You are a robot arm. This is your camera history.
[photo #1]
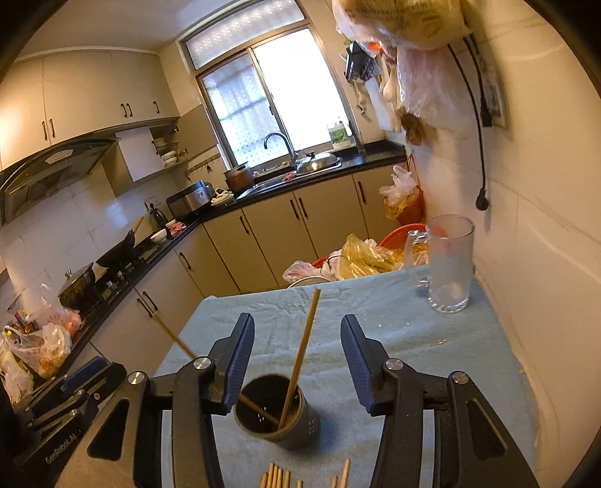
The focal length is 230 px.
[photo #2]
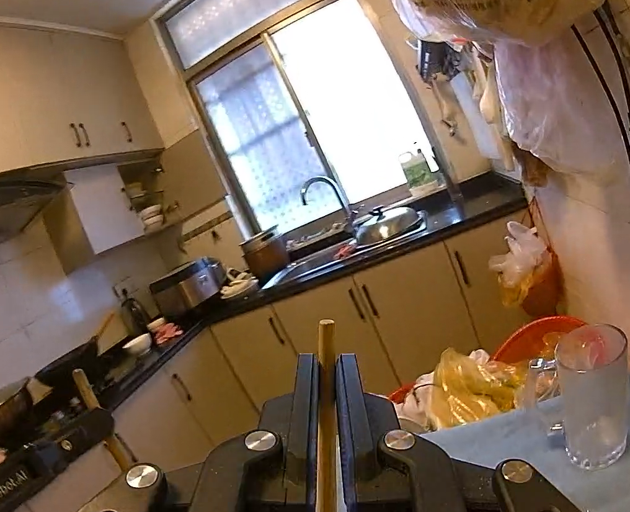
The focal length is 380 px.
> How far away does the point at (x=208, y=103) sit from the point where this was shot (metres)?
2.09
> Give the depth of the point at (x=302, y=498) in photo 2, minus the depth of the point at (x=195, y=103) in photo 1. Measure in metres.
-1.49
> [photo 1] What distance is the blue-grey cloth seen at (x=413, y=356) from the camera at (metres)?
0.29
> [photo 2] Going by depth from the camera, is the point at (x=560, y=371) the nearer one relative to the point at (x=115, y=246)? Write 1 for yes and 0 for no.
1
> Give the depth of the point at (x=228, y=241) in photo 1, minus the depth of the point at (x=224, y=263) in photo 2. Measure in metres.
-0.54
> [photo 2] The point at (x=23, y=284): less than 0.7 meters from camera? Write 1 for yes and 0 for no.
0
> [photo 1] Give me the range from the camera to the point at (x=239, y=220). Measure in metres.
1.50
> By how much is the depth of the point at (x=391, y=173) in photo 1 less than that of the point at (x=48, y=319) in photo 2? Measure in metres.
0.26
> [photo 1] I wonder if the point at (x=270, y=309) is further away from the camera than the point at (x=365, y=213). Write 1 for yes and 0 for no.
0
